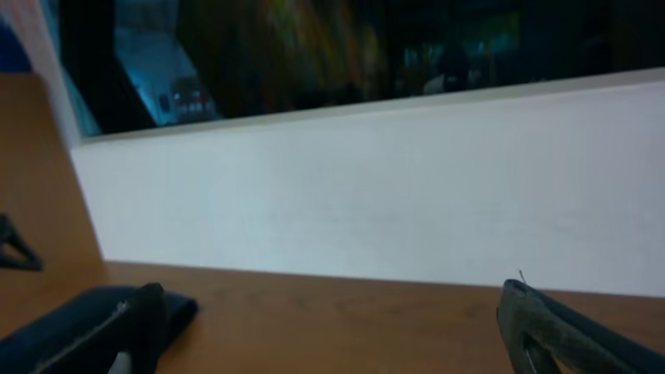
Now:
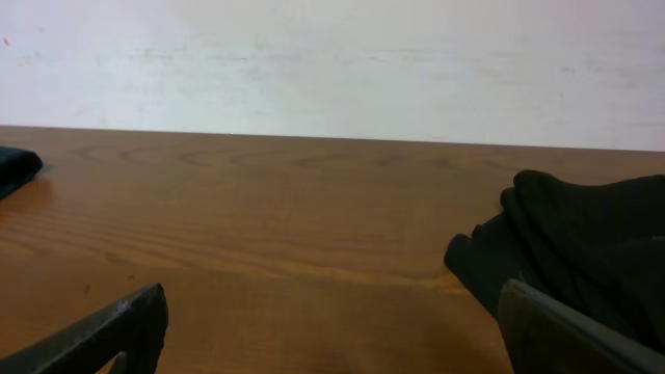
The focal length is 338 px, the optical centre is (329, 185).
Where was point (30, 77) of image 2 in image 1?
[189, 233]
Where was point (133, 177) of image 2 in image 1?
[262, 321]
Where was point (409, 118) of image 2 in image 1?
[490, 268]
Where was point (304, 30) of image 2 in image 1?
[393, 201]
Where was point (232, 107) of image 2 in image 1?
[334, 256]
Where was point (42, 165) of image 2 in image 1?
[197, 308]
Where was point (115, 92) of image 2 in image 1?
[246, 244]
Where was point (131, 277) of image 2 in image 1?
out of view
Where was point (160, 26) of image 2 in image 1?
[283, 200]
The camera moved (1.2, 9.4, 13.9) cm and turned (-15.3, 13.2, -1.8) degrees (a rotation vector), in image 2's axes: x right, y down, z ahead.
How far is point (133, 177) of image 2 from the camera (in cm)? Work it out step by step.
In image 1: (262, 321)
Lens distortion: small
With the camera's turn undone = (262, 321) rotated by (15.3, -13.2, 1.8) degrees = (180, 227)
Disparity in y = 227 − 177 = 50 px
Pixels from centre = 227 − 185 = 42 px
Depth = (focal length × move down − pixels from centre × move ahead) ÷ disparity = (338 × 9.4 − 42 × 13.9) ÷ 50 = (3177.2 − 583.8) ÷ 50 = 2593.4 ÷ 50 = 51.9 cm
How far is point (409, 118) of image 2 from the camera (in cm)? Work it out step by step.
In image 1: (490, 268)
Lens distortion: small
With the camera's turn undone = (490, 268) rotated by (15.3, -13.2, 1.8) degrees = (398, 176)
Disparity in y = 176 − 118 = 58 px
Pixels from centre = 176 − 185 = -9 px
Depth = (focal length × move down − pixels from centre × move ahead) ÷ disparity = (338 × 9.4 − (-9) × 13.9) ÷ 58 = (3177.2 − (-125.1)) ÷ 58 = 3302.3 ÷ 58 = 56.9 cm
